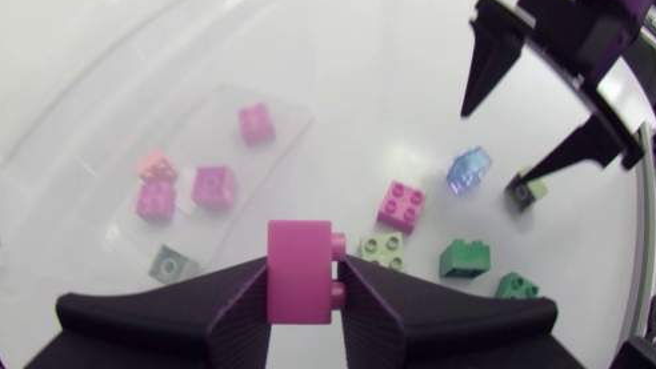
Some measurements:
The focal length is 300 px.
What's the distance to point [466, 133] from the camera position (millimetres)? Roughly is fine. Tell me briefly.
Depth: 290 mm.
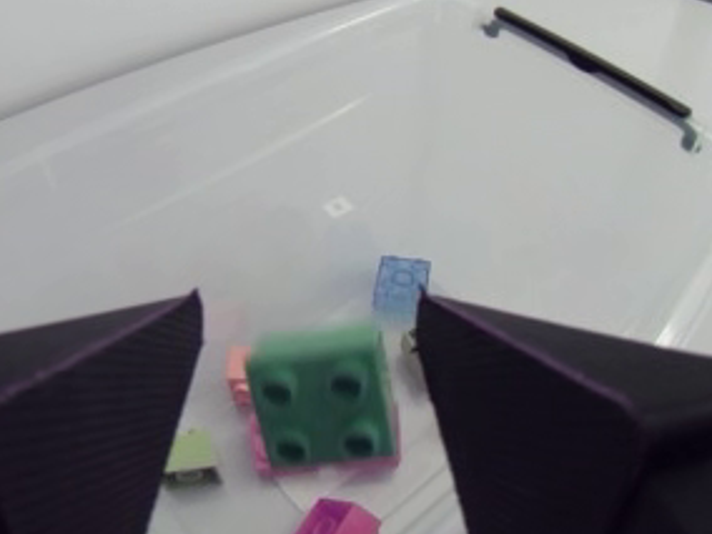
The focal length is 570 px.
What's the distance to the container located at [607, 76] from the camera position (millimetres)? Roughly is fine. Tell me briefly.
Depth: 222 mm.
